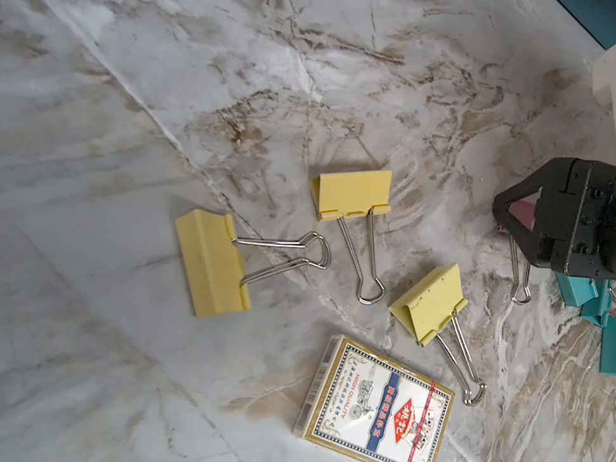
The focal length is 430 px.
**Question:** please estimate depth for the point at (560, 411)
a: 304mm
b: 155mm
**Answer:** a

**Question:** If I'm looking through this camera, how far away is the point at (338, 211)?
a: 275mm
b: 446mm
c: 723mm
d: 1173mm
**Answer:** a

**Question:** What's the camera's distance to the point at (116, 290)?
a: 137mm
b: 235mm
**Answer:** b

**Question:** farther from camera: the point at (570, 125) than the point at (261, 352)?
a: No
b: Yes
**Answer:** b

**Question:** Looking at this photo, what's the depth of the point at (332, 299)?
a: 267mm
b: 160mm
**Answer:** a

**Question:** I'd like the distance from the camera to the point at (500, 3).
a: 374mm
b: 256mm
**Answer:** a

